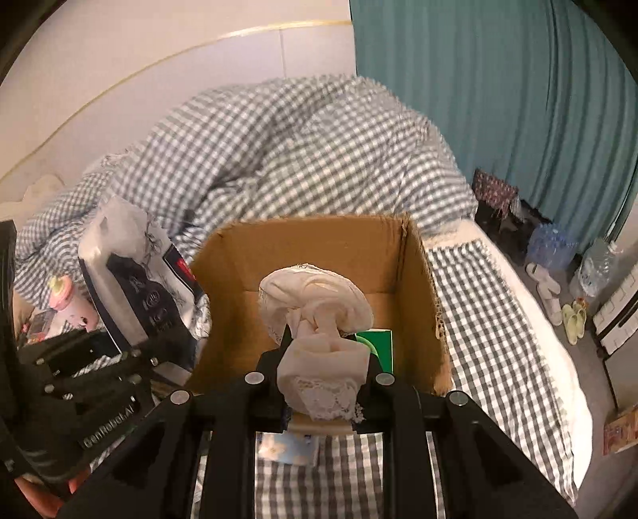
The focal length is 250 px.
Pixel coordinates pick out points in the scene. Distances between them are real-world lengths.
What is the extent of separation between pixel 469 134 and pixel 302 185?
153.0cm

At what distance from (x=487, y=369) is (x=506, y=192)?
5.666ft

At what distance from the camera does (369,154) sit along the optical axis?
37.5cm

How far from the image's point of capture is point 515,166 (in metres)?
1.358

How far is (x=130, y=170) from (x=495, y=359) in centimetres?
66.9

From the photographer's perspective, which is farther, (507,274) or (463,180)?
(463,180)

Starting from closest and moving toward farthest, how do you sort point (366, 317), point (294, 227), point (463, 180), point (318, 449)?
point (366, 317)
point (318, 449)
point (294, 227)
point (463, 180)

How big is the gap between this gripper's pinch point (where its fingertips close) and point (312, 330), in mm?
28

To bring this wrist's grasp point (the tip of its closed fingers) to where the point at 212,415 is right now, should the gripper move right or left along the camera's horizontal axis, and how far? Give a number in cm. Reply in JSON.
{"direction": "left", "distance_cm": 3.6}

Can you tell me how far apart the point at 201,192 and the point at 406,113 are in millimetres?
423

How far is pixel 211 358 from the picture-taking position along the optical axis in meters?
0.281

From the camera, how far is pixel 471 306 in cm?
34.6

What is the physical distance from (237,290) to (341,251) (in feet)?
0.580

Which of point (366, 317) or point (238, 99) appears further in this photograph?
point (238, 99)

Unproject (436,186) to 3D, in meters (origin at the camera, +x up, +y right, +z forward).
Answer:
(0.148, 0.215, 0.396)

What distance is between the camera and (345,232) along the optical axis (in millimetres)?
314

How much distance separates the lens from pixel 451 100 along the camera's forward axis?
105.6cm

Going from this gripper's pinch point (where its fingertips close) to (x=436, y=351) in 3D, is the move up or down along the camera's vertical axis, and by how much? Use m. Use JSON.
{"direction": "down", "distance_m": 0.030}

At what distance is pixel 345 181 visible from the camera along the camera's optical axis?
37.2 centimetres

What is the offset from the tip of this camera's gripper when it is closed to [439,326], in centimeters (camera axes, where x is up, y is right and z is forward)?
(-1.1, 9.7, 5.1)

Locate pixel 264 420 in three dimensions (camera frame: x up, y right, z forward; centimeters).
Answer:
(-4.9, -1.8, 6.8)

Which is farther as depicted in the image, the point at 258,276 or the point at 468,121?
the point at 468,121

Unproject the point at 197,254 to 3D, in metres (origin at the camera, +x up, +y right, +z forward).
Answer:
(0.017, -0.155, 0.285)

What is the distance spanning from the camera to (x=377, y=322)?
0.357 meters

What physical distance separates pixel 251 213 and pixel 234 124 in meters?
0.155

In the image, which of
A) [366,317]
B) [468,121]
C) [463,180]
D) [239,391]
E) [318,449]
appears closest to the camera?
[239,391]

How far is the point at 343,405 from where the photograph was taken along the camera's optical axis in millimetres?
76
